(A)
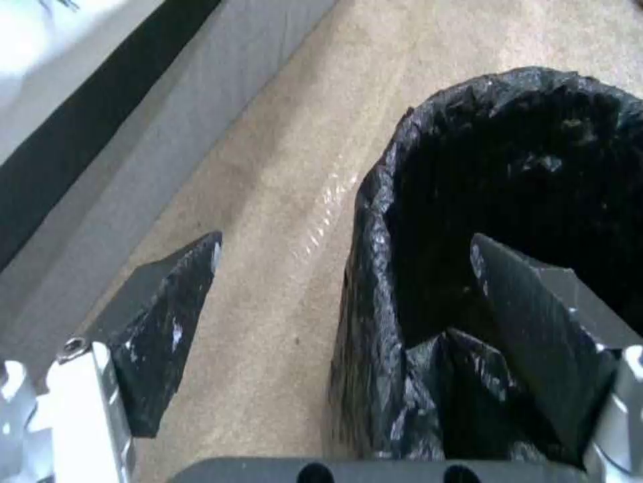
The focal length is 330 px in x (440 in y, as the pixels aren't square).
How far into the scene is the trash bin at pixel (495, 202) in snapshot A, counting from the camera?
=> 29 cm
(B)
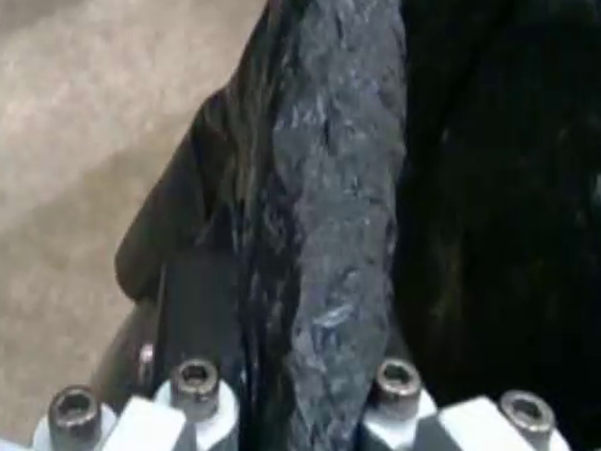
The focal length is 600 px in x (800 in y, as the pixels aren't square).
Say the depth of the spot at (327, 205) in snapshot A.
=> 51 cm
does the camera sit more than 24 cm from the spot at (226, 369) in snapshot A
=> yes
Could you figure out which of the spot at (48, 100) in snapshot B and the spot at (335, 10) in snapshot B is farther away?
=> the spot at (48, 100) in snapshot B
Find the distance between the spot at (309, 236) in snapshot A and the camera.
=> 49 cm
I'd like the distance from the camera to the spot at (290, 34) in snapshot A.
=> 56 cm
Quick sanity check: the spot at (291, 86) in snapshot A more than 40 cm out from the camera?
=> yes
